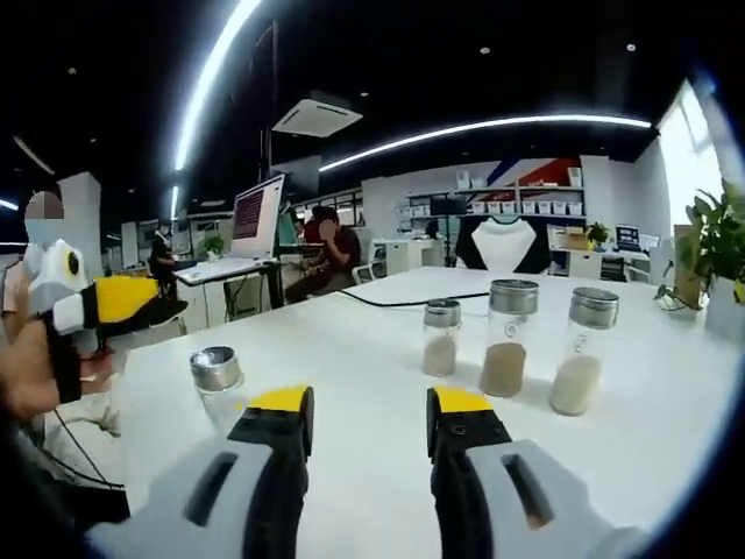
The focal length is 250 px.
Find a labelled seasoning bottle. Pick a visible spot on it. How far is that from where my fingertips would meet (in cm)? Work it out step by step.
Where the fingertips would meet: at (389, 378), depth ~ 12.8 cm
Labelled seasoning bottle: at (440, 311), depth ~ 26.5 cm
Forward = object depth - fingertip depth = 26.5 - 12.8 = 13.7 cm
Right of the fingertips ~ 6.9 cm
Down from the fingertips ~ -1.8 cm
Total distance = sqrt(forward**2 + right**2 + down**2) = sqrt(13.7**2 + 6.9**2 + (-1.8)**2) = 15.4 cm
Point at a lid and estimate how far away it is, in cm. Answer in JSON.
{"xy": [513, 296], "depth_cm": 20.0}
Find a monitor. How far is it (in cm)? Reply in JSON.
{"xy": [257, 204], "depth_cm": 68.1}
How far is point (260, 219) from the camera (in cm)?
66.3
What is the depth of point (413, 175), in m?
5.512
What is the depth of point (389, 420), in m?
0.207
